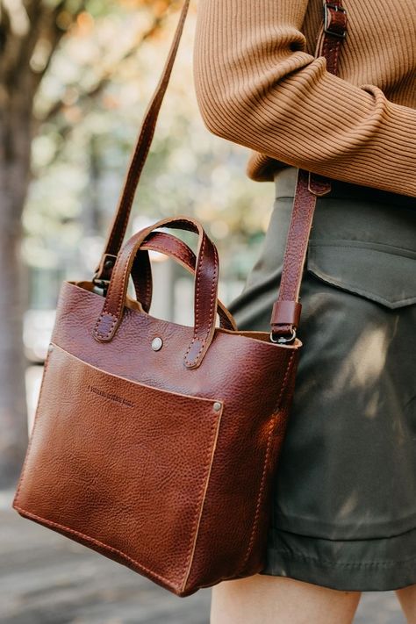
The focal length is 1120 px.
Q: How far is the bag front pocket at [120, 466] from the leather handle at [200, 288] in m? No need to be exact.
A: ~0.20 m.
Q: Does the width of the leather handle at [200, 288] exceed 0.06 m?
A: Yes.
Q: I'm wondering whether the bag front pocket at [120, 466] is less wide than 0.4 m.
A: Yes.
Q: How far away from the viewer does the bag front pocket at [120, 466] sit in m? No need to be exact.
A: ~1.16 m.
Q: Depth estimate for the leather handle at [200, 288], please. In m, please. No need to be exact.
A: ~1.16 m.
